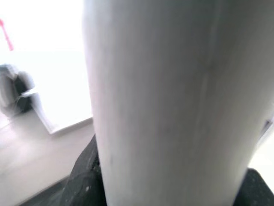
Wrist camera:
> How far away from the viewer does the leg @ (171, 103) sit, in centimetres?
About 4.9 centimetres.
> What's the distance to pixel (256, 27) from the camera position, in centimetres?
About 4.1 centimetres.
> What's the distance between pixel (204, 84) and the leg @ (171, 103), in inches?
About 0.4 inches.
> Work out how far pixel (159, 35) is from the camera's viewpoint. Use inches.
About 1.8 inches.
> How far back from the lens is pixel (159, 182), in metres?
About 0.061 metres.
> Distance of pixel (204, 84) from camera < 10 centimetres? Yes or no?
Yes.
